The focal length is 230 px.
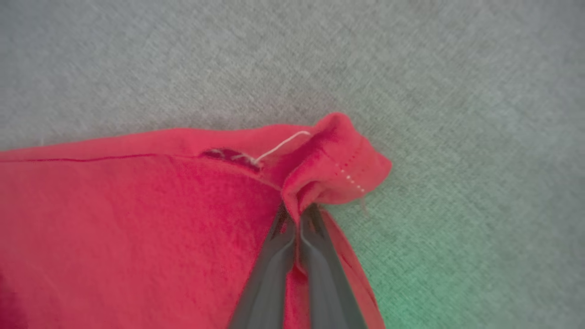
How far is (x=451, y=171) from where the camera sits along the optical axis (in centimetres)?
9.2

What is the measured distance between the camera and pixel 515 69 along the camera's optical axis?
0.087 meters

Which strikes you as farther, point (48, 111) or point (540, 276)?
point (48, 111)

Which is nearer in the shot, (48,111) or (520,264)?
(520,264)

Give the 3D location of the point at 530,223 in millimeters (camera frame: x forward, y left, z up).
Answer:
(89, -97, -24)

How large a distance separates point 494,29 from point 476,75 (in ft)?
0.064

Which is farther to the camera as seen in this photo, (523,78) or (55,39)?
(55,39)

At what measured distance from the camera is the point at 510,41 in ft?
0.283

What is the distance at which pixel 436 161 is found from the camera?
9.2cm

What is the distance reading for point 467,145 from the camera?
0.298 feet

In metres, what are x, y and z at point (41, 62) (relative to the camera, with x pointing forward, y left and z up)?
(0.113, 0.133, 0.054)

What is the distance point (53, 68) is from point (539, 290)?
0.832 ft

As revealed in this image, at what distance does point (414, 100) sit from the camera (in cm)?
9.2

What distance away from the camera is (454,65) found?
90mm

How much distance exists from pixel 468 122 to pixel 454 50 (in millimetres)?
30

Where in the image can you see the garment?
(137,219)

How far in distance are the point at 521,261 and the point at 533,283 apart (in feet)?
0.037

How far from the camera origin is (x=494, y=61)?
88 millimetres
